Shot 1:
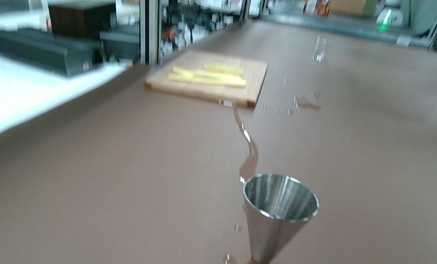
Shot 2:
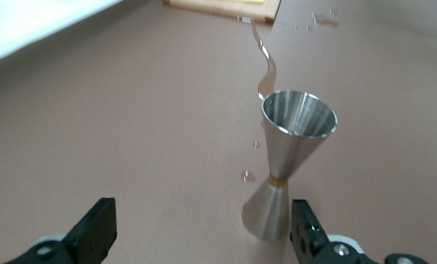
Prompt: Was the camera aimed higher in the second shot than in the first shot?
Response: no

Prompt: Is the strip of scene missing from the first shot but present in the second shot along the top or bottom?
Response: bottom

